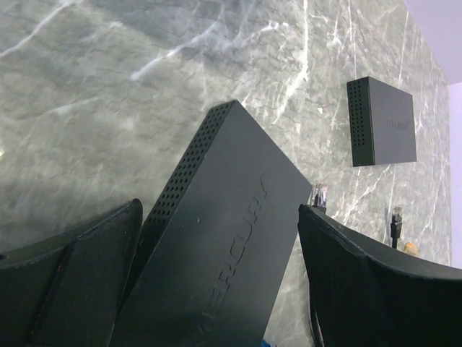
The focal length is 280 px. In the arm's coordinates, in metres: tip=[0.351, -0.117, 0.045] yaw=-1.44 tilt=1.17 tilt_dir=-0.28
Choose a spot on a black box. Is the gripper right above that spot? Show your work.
Black box: pixel (382, 131)
Where the gripper would land: (209, 208)
Error right in the picture ≈ 0.252 m
Error up in the picture ≈ 0.094 m
Picture right, in the arm's axes = (cos(yaw), sin(yaw)) = (cos(-1.44), sin(-1.44)) = (0.130, -0.991)
Picture up, in the arm's axes = (-sin(yaw), cos(yaw)) = (0.991, 0.130)
Move = error right × picture right + error up × picture up = 0.252 × (0.130, -0.991) + 0.094 × (0.991, 0.130) = (0.126, -0.238) m
Target = tip + move = (0.351, -0.117) + (0.126, -0.238) = (0.477, -0.355) m
Distance to move = √(0.126² + (-0.238)²) = 0.269 m
Lined up (within 0.02 m)? 0.269 ≥ 0.02, so no
